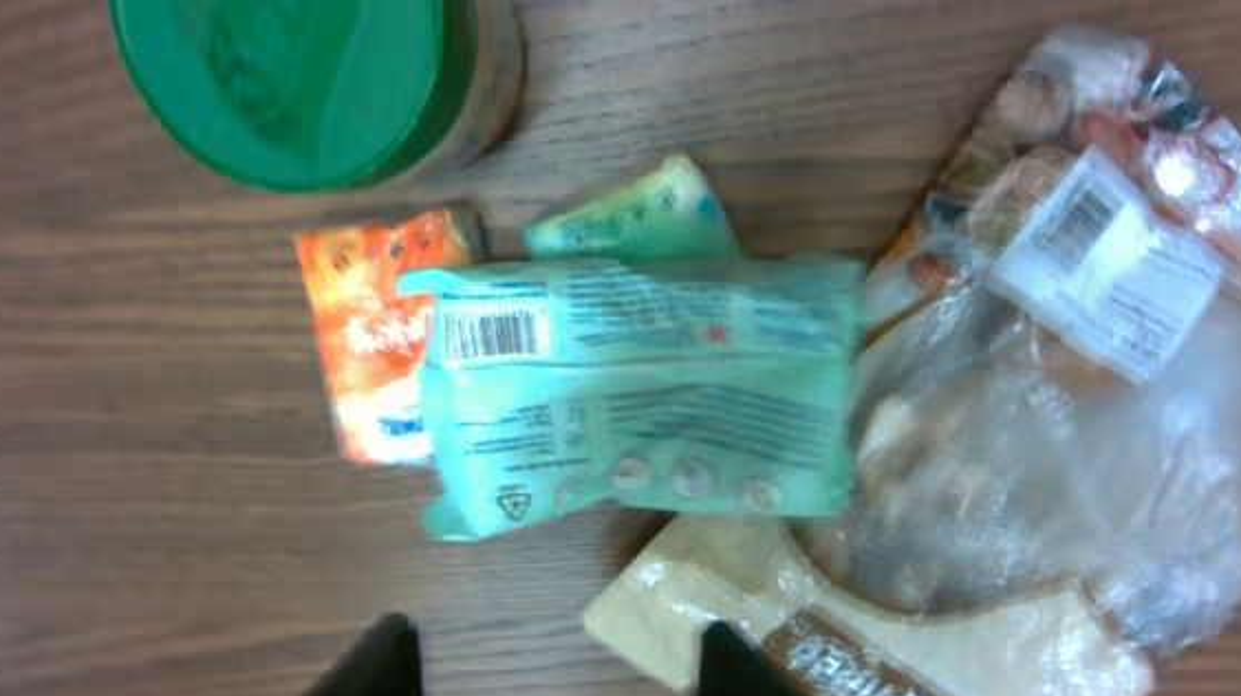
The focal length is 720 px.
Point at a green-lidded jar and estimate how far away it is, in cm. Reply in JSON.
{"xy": [322, 95], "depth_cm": 13.8}
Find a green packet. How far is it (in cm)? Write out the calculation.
Position in the image: (640, 386)
Opposite edges: (425, 406), (851, 378)
Size in the image = sqrt((851 - 425)^2 + (406 - 378)^2) = 427 px
Real size ≈ 10.7 cm
Distance = focal length * real size / size in the image = 720 * 10.7 / 427 = 18.0 cm
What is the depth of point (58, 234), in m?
0.241
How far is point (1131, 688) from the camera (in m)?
0.186
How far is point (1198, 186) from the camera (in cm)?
18.0
